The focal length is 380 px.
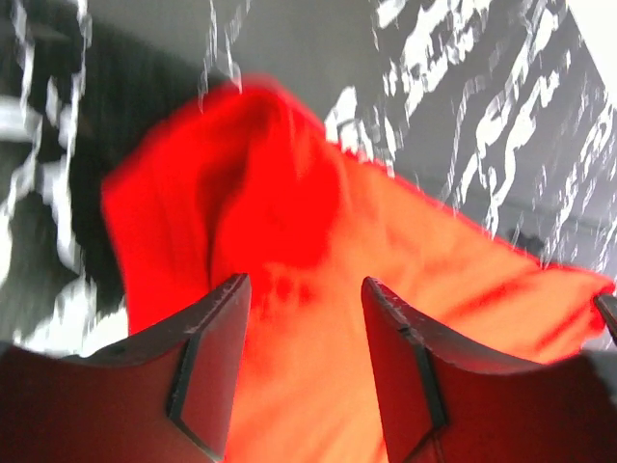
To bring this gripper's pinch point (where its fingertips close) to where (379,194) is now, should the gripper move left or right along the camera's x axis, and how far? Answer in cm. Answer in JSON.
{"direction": "right", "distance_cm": 3.7}

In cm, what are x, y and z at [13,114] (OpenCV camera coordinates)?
(-8.1, -3.3, 10.1)

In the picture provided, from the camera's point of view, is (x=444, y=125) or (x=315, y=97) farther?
(x=444, y=125)

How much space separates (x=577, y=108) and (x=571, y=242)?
153 mm

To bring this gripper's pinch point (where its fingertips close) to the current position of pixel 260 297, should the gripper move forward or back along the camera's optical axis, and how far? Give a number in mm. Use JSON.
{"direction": "forward", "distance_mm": 19}

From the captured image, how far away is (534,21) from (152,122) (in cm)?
23.2

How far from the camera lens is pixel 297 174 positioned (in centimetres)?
15.4

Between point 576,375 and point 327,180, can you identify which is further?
point 327,180

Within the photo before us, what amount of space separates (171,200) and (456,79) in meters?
0.161

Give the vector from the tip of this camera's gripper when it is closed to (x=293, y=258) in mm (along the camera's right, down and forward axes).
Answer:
(-6, -9, 21)

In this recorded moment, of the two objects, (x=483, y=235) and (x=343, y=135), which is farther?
(x=483, y=235)

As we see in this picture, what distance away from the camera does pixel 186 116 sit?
5.03 inches

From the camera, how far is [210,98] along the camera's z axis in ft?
0.427

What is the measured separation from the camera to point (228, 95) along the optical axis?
0.433 feet

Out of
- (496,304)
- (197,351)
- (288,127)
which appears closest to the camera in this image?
(197,351)

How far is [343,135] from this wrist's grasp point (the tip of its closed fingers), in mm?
69

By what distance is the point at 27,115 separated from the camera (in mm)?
103

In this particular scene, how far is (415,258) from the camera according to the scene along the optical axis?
0.223 meters

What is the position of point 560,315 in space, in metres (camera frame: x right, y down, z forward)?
(0.280, 0.090, 0.415)

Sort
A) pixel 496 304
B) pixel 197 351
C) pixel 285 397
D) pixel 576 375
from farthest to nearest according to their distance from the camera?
pixel 496 304 → pixel 285 397 → pixel 197 351 → pixel 576 375

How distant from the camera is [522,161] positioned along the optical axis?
0.270 metres

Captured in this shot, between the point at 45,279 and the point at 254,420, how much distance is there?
0.405 feet

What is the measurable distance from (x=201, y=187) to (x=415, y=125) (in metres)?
0.116

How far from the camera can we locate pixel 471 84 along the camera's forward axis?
209 millimetres

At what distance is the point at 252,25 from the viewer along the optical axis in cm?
13.0

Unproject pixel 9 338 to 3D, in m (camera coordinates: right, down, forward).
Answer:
(-0.095, 0.033, 0.118)

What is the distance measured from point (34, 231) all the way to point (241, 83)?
0.270 feet
